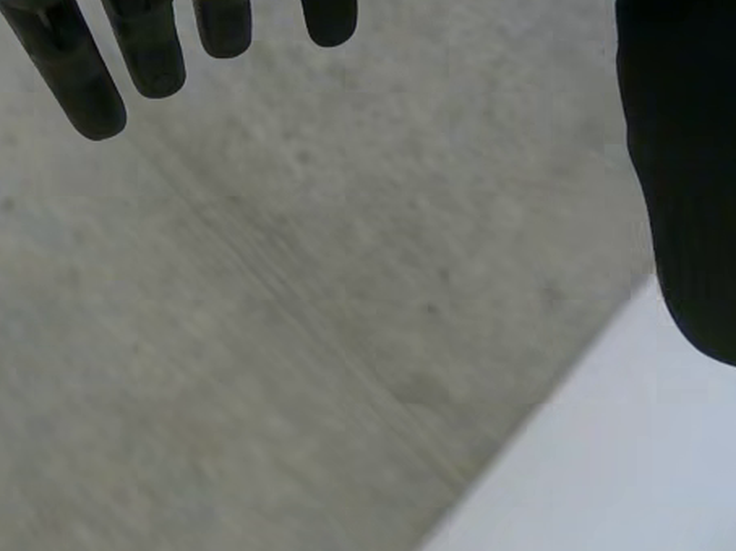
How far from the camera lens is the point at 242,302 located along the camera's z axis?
597 mm

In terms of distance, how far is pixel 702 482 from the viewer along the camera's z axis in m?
0.451

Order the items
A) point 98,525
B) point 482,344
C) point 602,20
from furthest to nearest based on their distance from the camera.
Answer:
point 602,20, point 482,344, point 98,525

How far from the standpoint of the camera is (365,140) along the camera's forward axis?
668 mm

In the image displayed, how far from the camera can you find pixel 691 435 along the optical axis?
0.496 m

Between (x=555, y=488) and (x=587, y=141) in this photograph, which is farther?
(x=587, y=141)

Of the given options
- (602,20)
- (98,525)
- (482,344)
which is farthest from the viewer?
(602,20)

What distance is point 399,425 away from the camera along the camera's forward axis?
2.016ft

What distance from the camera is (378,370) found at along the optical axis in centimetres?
62.0

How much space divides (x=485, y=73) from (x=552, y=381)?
1.150 ft

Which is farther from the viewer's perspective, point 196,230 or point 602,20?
point 602,20

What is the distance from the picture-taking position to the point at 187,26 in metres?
0.636

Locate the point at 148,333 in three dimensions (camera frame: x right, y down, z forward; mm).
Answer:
(-198, 52, 567)

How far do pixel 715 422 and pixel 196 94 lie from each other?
542mm

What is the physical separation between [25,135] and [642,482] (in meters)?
0.603

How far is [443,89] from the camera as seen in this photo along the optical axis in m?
0.708

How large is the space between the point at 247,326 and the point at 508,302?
0.898 ft

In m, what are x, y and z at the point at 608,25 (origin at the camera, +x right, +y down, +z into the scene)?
(0.296, -0.309, 0.792)

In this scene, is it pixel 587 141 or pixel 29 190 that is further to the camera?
pixel 587 141

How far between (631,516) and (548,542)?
67 mm

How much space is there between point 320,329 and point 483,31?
1.312 feet

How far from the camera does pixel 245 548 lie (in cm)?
55.2

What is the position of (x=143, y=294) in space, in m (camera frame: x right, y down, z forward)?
(-0.205, 0.017, 0.573)
